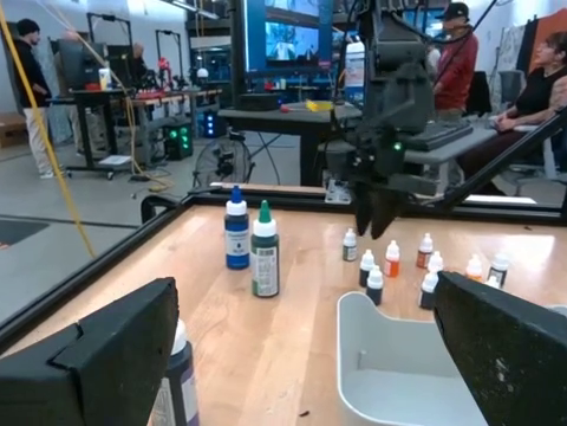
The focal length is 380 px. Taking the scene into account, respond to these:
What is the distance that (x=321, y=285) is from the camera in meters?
0.48

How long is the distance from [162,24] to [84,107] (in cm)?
158.2

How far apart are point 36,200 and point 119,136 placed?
3.404 feet

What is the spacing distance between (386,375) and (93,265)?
14.94 inches

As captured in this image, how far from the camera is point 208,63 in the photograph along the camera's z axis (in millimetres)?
4266

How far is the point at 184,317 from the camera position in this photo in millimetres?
412

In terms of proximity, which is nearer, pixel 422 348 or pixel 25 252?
pixel 422 348

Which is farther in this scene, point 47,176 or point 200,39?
point 200,39

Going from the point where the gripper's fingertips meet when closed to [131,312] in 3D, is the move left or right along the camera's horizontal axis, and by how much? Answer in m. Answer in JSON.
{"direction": "left", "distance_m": 0.037}

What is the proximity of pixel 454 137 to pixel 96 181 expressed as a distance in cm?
322.6

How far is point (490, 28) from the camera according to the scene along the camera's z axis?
3.83m

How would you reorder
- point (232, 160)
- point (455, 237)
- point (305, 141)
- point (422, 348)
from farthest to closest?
point (232, 160)
point (305, 141)
point (455, 237)
point (422, 348)

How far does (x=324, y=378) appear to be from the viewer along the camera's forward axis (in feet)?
1.10

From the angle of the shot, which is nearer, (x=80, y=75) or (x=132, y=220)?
(x=132, y=220)

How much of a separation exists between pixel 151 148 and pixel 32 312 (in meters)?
3.72

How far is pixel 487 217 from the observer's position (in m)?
0.69

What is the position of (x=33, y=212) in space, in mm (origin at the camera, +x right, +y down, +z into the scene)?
(-1862, -5, 2751)

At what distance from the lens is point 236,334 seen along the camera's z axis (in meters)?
0.39

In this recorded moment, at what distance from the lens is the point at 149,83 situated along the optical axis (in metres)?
3.75

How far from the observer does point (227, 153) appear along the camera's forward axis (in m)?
3.25

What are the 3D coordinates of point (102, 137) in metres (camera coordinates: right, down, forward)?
(-1.765, -0.729, 3.637)

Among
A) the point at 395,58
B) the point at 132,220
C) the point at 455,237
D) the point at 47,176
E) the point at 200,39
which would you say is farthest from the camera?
the point at 200,39

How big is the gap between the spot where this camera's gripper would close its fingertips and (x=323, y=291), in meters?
0.37

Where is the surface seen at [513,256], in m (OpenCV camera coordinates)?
(0.334, 0.063, 0.567)

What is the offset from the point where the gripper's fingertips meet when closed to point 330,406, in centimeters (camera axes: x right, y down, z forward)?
(3.2, 13.5, 19.6)

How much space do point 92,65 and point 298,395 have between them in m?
3.88

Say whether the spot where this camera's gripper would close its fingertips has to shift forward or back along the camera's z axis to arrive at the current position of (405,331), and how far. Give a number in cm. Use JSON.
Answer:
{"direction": "forward", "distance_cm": 22.0}
